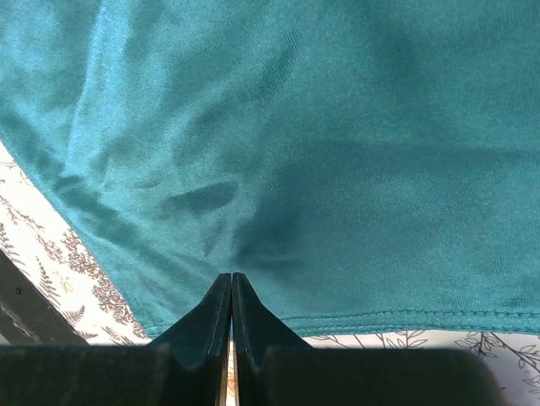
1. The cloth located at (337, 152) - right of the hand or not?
yes
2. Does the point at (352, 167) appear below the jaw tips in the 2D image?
no
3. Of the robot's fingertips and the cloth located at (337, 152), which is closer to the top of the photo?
the cloth located at (337, 152)
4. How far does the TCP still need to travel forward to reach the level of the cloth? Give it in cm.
1.2 cm
